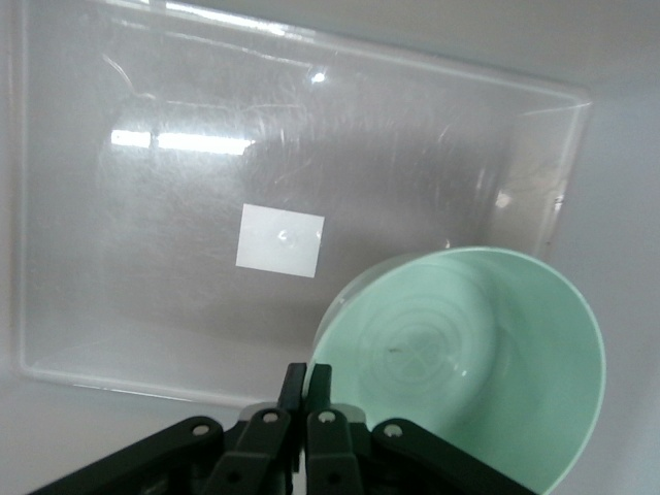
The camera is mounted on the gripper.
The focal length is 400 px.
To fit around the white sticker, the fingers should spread 4.5 cm.
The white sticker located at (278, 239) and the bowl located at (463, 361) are 12.0 cm apart.
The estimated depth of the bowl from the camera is 21.4 cm.
